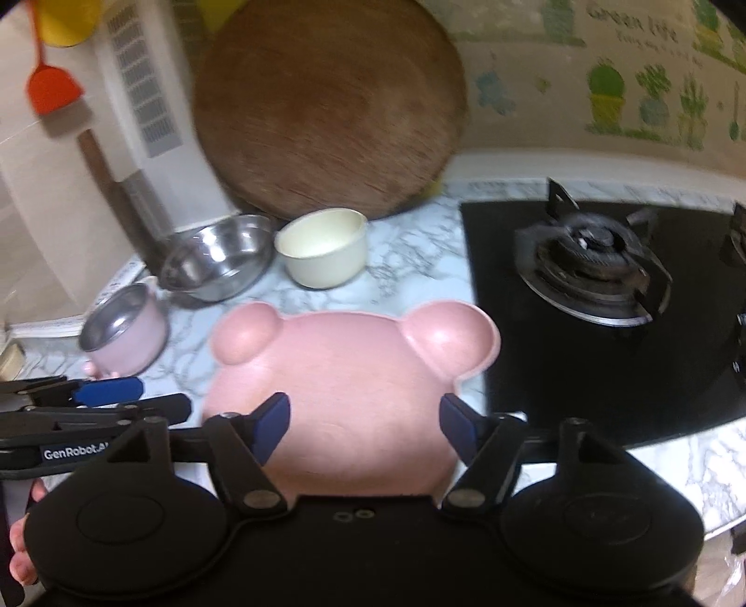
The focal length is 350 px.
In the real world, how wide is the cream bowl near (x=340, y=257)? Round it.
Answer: 4 inches
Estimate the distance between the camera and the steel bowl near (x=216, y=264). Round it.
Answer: About 20 inches from the camera.
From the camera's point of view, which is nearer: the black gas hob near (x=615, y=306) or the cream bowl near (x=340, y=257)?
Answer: The black gas hob is closer to the camera.
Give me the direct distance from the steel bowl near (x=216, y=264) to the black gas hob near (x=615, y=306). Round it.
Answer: That's roughly 21 inches.
